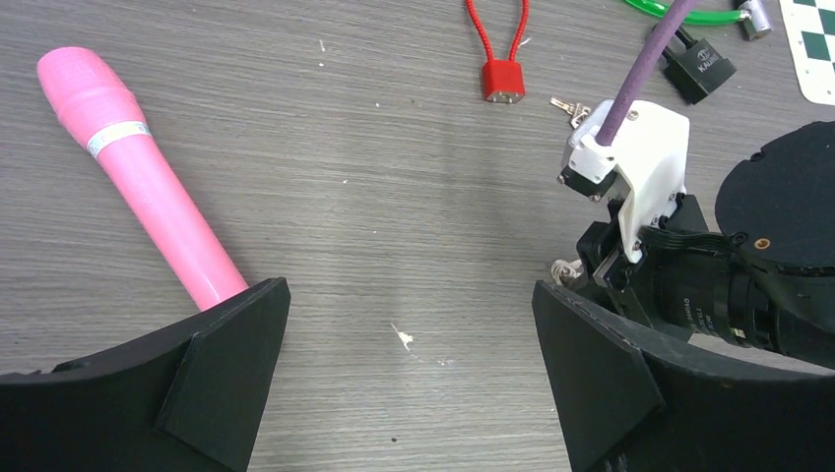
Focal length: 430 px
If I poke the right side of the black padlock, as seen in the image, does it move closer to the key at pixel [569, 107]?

Yes.

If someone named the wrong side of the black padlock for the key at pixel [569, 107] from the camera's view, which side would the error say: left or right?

Right.

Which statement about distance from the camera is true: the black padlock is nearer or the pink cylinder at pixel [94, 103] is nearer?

The pink cylinder is nearer.

